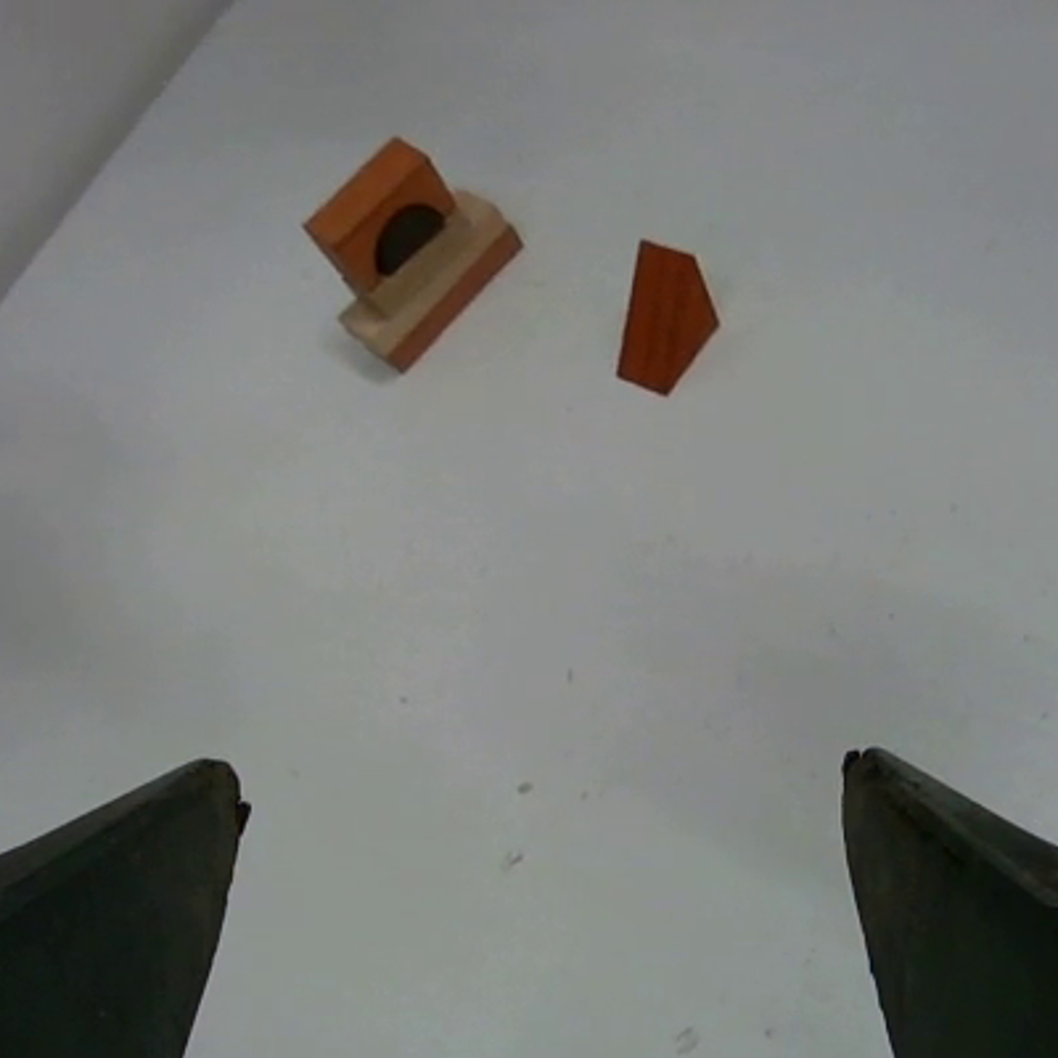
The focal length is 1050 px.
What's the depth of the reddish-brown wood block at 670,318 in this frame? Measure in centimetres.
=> 43.1 cm
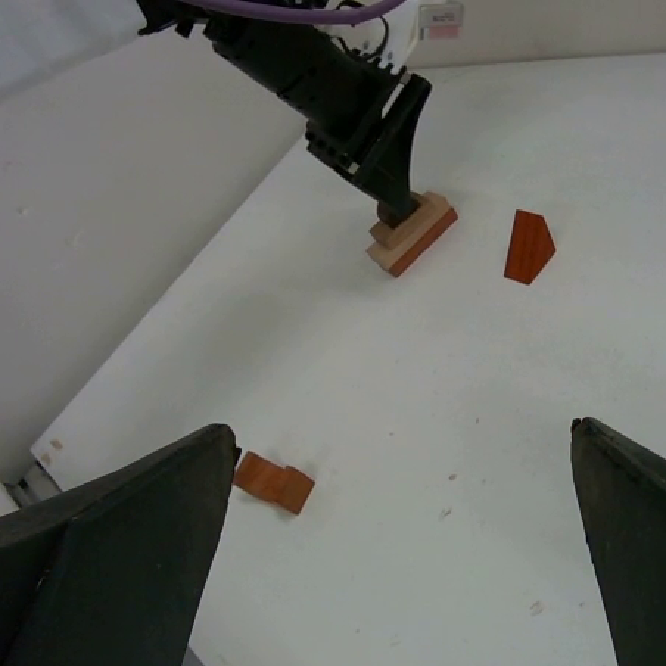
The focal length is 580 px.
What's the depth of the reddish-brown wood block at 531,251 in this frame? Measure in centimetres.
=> 48.4 cm
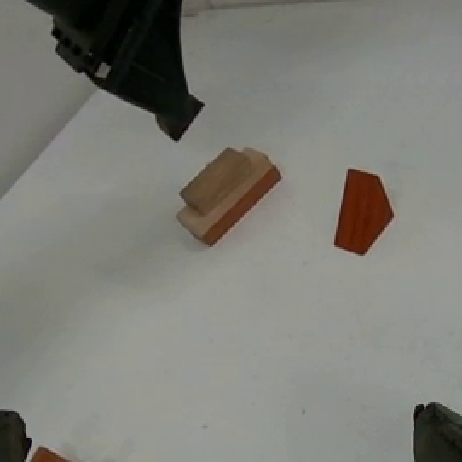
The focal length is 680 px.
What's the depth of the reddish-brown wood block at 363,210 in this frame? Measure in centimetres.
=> 48.7 cm
